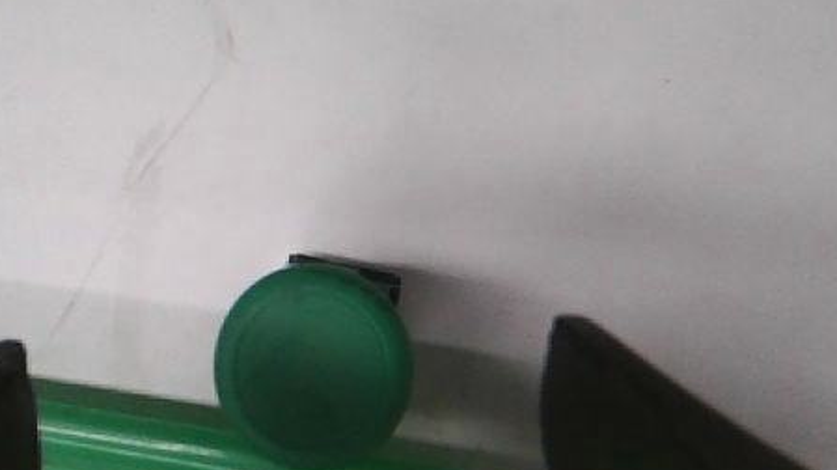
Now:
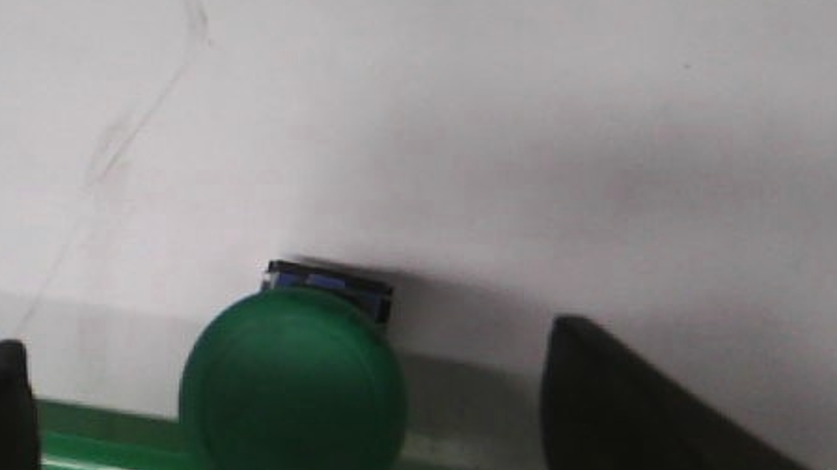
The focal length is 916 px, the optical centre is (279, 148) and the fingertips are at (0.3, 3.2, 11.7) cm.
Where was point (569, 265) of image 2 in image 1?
[562, 263]
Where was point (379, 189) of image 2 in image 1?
[389, 193]
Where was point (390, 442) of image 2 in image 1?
[398, 400]
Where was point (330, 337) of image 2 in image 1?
[346, 304]
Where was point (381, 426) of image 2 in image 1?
[391, 383]
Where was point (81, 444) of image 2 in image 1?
[117, 420]
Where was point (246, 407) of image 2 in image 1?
[273, 364]
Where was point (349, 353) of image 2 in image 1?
[363, 319]
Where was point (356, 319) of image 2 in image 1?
[370, 290]
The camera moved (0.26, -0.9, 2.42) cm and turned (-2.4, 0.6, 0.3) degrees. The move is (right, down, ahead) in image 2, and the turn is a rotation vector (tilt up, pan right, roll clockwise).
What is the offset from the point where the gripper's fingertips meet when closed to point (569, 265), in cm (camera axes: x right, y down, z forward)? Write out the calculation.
In image 1: (562, 263)
Lens distortion: small
Without the rotation = (562, 263) rotated by (2.4, -0.6, -0.3) degrees = (551, 222)
Parallax in y = 222 − 265 = -43 px
Pixels from centre = 222 − 148 = 74 px
Depth = (focal length × move down − pixels from centre × move ahead) / parallax = (916 × (-0.9) − 74 × 2.42) / (-43) = (-824.4 − 179.08) / (-43) = -1003.48 / (-43) = 23.3 cm
Right of the camera = (x − centre x) × depth / focal length = (569 − 279) × 23.3 / 916 = 7.4 cm
Down from the camera = (y − centre y) × depth / focal length = (265 − 148) × 23.3 / 916 = 3.0 cm
From the fingertips = (right, down, depth) − fingertips = (7.4, 3.0, 23.3) − (0.3, 3.2, 11.7) = (7.1, -0.2, 11.6) cm
Between the fingers? no
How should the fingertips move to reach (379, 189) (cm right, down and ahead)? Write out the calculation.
In image 1: (389, 193)
Lens distortion: small
Without the rotation = (389, 193) rotated by (2.4, -0.6, -0.3) degrees = (379, 154)
Parallax in y = 154 − 189 = -35 px
Pixels from centre = 154 − 148 = 6 px
Depth = (focal length × move down − pixels from centre × move ahead) / parallax = (916 × (-0.9) − 6 × 2.42) / (-35) = (-824.4 − 14.52) / (-35) = -838.92 / (-35) = 24.0 cm
Right of the camera = (x − centre x) × depth / focal length = (379 − 279) × 24.0 / 916 = 2.6 cm
Down from the camera = (y − centre y) × depth / focal length = (189 − 148) × 24.0 / 916 = 1.1 cm
From the fingertips = (right, down, depth) − fingertips = (2.6, 1.1, 24.0) − (0.3, 3.2, 11.7) = (2.3, -2.1, 12.3) cm
Between the fingers? no
